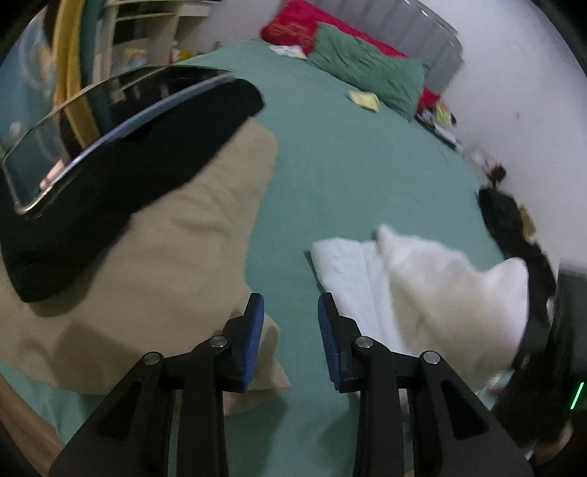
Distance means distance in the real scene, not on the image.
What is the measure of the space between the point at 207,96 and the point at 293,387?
25.1 centimetres

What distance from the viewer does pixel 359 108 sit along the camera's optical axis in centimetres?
63.2

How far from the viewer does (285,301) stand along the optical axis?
0.184 meters

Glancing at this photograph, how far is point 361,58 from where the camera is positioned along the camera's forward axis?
827 mm

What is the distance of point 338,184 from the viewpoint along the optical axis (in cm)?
31.2

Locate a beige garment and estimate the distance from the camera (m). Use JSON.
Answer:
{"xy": [165, 257], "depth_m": 0.108}

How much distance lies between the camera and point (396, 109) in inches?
35.79

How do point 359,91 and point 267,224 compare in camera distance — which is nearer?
point 267,224

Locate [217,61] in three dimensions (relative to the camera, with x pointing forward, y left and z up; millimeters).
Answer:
(498, 223, 542)

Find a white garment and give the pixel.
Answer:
(421,289)

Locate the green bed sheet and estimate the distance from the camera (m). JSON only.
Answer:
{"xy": [349, 176], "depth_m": 0.337}

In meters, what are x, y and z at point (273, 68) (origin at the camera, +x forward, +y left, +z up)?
(0.604, 0.062, 0.584)

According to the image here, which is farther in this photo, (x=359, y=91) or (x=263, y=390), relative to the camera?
(x=359, y=91)

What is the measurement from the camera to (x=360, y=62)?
83.6 centimetres

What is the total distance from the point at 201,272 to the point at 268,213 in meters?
0.121

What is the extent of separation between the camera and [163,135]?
0.407ft

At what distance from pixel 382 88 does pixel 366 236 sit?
101.0cm

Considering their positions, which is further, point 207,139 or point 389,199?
point 389,199

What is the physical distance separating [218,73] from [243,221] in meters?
0.166

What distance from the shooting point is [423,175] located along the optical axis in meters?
0.501
